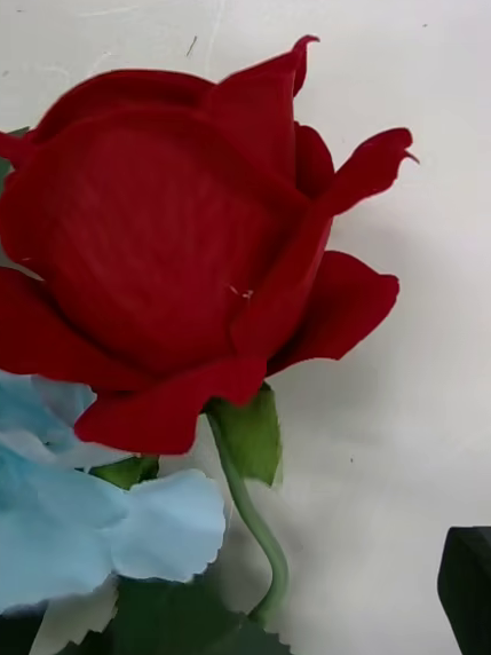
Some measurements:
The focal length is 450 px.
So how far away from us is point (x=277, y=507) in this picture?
0.150 metres
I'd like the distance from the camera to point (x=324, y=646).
0.152 metres
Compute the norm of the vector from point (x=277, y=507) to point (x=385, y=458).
0.039 metres
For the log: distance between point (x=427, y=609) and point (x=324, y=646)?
0.036 metres
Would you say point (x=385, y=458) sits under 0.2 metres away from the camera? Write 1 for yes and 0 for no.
1
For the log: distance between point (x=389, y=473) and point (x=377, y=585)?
0.038 metres
